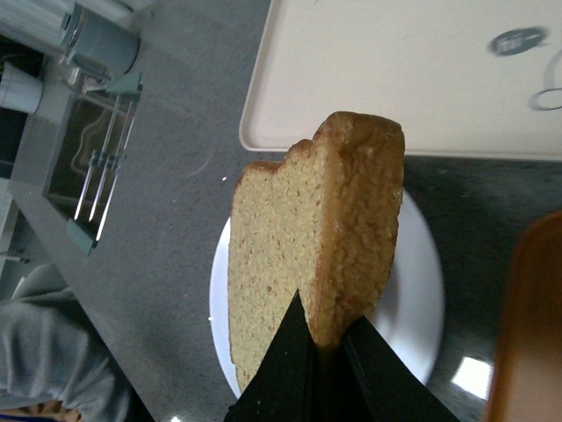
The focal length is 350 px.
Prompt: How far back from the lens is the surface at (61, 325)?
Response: 77.9 cm.

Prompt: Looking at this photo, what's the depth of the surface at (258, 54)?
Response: It's about 40.7 cm away.

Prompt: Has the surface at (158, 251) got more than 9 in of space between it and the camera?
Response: Yes

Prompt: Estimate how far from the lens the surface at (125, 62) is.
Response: Approximately 75.5 cm.

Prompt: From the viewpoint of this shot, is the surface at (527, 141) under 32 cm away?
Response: Yes

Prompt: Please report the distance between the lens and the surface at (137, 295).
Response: 53.2 cm or so.

